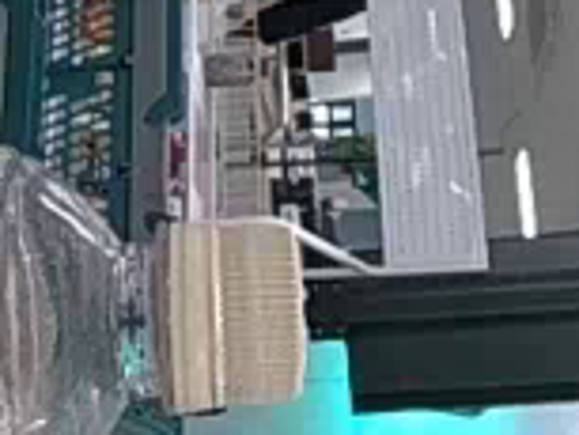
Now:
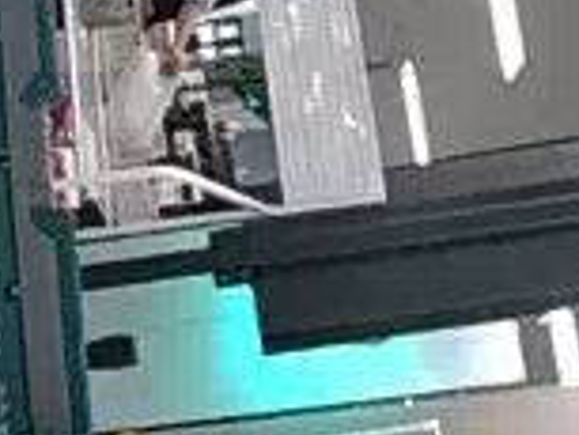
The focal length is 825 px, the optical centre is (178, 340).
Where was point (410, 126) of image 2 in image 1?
[520, 210]
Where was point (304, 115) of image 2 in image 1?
[412, 180]
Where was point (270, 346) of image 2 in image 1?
[362, 405]
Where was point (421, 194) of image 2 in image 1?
[528, 265]
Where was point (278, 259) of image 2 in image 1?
[376, 316]
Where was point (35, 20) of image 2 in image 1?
[166, 51]
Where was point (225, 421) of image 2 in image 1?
out of view
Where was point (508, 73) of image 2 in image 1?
out of view
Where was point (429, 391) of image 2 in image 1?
out of view
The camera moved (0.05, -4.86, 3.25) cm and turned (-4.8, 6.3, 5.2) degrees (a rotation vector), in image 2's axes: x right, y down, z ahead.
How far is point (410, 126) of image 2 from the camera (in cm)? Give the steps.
In image 1: (520, 210)
Lens distortion: small
With the camera's turn undone = (520, 210) rotated by (4.8, -6.3, -5.2) degrees = (407, 118)
Disparity in y = 118 - 126 = -8 px, too small to triangulate
Estimated depth ~ 641.7 cm
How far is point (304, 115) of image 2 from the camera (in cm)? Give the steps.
In image 1: (412, 180)
Lens distortion: small
With the camera's turn undone = (412, 180) rotated by (4.8, -6.3, -5.2) degrees = (302, 95)
Disparity in y = 95 - 115 = -20 px
Pixels from centre = 95 - 340 = -245 px
Depth = (focal length * move down - pixels from centre * move ahead) / disparity = (825 * (-4.86) - (-245) * 3.25) / (-20) = (-4009.5 - (-796.25)) / (-20) = -3213.25 / (-20) = 160.7 cm
